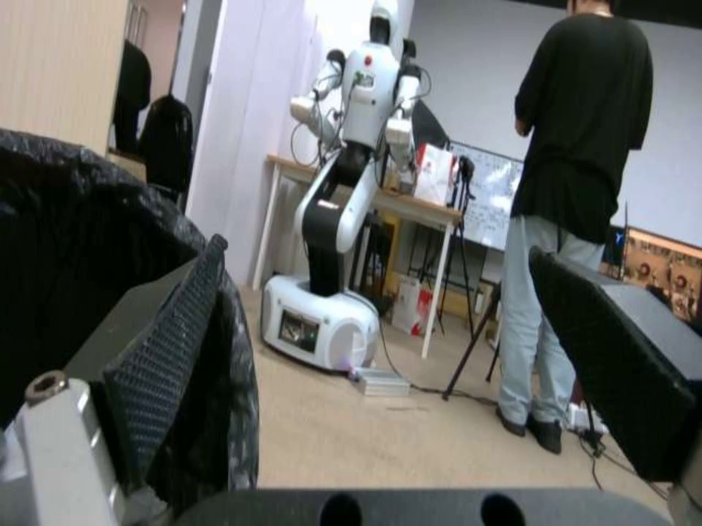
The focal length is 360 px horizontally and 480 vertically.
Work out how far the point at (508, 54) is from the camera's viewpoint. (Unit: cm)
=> Approximately 412.7 cm
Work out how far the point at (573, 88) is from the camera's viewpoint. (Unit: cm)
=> Approximately 134.0 cm
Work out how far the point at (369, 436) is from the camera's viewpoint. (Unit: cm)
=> Approximately 108.0 cm
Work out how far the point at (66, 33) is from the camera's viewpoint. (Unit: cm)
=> Approximately 120.6 cm
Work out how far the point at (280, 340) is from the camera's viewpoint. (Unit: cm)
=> Approximately 141.7 cm
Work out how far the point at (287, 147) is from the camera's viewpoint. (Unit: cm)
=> Approximately 243.4 cm
